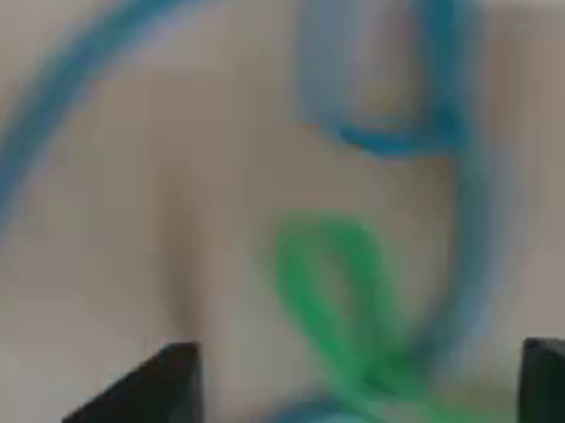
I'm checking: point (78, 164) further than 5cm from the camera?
Yes
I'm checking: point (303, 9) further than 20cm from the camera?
No
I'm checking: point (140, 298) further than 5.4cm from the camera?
Yes
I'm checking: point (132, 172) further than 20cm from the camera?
No
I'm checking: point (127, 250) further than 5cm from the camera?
Yes
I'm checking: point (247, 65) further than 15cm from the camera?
No
